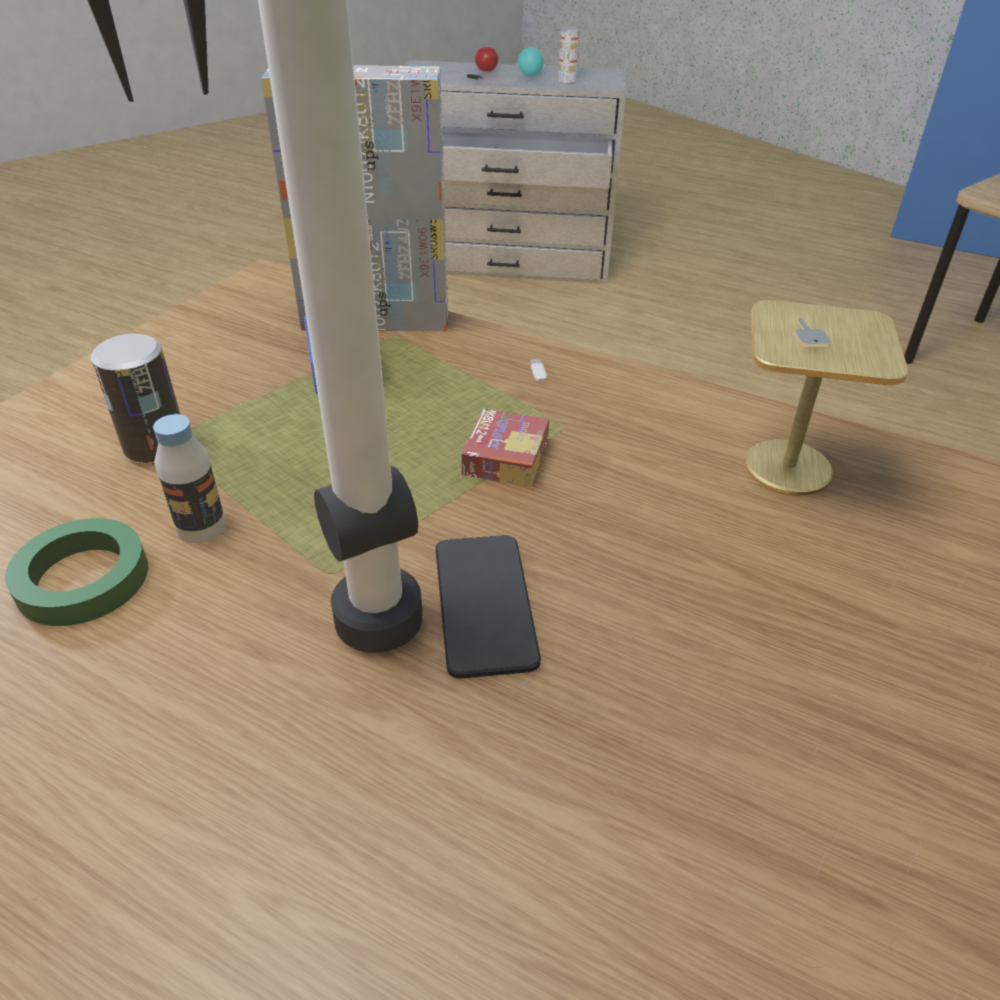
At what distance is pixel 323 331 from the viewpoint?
1.720 ft

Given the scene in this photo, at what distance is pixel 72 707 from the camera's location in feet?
2.154

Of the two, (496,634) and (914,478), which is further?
(914,478)

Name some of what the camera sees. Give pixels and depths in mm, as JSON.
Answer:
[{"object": "key", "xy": [811, 336], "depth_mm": 786}, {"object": "bottle", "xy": [187, 481], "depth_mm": 754}]

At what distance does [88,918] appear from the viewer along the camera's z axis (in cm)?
53.5

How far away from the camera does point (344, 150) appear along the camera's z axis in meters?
0.459

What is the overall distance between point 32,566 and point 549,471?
1.622 feet

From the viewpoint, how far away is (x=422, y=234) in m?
1.029

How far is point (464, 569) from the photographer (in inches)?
30.11

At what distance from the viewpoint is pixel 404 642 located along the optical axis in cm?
70.2

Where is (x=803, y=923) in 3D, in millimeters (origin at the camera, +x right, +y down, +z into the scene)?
(193, 269, 537)

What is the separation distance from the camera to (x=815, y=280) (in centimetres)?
268.5

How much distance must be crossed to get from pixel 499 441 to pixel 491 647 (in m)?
0.258

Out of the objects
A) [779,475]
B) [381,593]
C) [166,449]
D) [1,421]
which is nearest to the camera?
[381,593]

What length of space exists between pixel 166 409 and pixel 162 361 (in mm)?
50

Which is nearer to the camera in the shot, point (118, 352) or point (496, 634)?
point (496, 634)

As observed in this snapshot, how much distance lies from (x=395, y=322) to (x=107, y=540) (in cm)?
47.9

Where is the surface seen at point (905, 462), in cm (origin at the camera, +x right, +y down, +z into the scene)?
(43.5, -4.0, 90.7)
